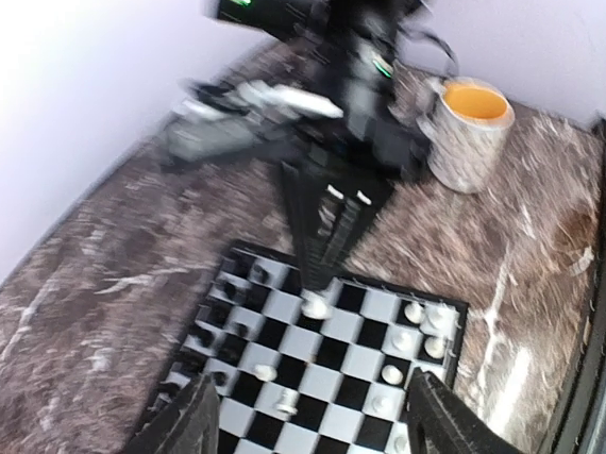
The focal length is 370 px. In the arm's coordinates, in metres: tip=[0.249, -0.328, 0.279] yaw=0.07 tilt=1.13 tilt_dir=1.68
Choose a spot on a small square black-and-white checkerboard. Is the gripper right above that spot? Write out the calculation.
Small square black-and-white checkerboard: at (248, 325)
Where the gripper would land: (336, 438)
Gap right in the image ≈ -0.086 m
Gap up in the image ≈ 0.116 m
Image right, in the arm's axes = (cos(yaw), sin(yaw)) = (cos(0.07), sin(0.07)) = (0.998, 0.070)
Image up, in the arm's axes = (-sin(yaw), cos(yaw)) = (-0.070, 0.998)
Move = gap right * image right + gap up * image up = -0.086 * (0.998, 0.070) + 0.116 * (-0.070, 0.998) = (-0.094, 0.110) m
New position = tip + move = (0.249, -0.328) + (-0.094, 0.110) = (0.155, -0.218) m
Distance to move = sqrt((-0.094)^2 + 0.110^2) = 0.145 m
Lined up (within 0.02 m)? 0.145 >= 0.02, so no
